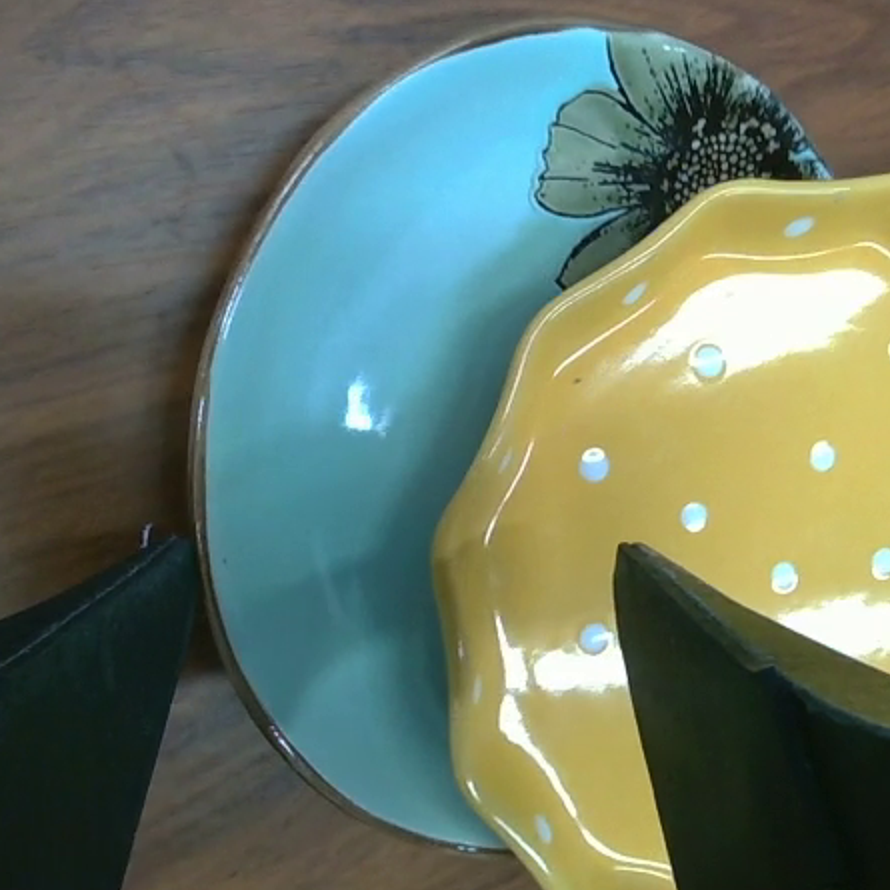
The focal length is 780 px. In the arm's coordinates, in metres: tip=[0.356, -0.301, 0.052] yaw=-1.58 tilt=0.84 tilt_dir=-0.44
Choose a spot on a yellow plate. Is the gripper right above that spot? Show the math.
Yellow plate: pixel (805, 395)
Going straight down, the gripper lands at: (368, 536)
Error right in the picture ≈ 0.103 m
Error up in the picture ≈ 0.030 m
Picture right, in the arm's axes = (cos(yaw), sin(yaw)) = (cos(-1.58), sin(-1.58)) = (-0.009, -1.000)
Picture up, in the arm's axes = (-sin(yaw), cos(yaw)) = (1.000, -0.009)
Move = error right * picture right + error up * picture up = 0.103 * (-0.009, -1.000) + 0.030 * (1.000, -0.009) = (0.029, -0.103) m
Goal = tip + move = (0.356, -0.301) + (0.029, -0.103) = (0.385, -0.404) m
Length of the move = sqrt(0.029^2 + (-0.103)^2) = 0.107 m
Lined up (within 0.02 m)? 0.107 >= 0.02, so no
